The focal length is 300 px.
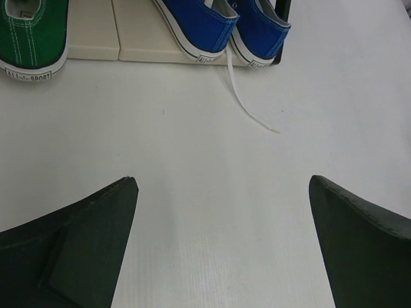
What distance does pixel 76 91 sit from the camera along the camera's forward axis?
355mm

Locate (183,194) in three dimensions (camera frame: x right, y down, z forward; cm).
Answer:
(-2.5, 4.9, 36.4)

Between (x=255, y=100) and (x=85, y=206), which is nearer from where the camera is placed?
(x=85, y=206)

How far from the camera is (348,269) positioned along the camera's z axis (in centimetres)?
10.2

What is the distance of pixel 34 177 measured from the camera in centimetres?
30.9

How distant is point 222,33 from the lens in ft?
1.194

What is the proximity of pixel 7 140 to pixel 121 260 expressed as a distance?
0.249 m

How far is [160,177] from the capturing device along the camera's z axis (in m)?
0.359

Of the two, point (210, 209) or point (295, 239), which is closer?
point (210, 209)

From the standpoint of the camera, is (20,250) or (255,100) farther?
(255,100)

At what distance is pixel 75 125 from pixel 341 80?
1.589ft

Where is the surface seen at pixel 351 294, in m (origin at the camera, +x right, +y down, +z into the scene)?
(0.050, 0.048, 0.100)

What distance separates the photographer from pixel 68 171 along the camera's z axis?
1.059ft

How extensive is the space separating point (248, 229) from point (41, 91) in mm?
293

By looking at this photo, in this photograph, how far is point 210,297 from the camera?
1.098ft

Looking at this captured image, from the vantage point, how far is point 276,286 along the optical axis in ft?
1.211

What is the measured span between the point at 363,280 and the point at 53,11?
1.105ft

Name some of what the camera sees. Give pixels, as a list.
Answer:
- loose white lace (232,78)
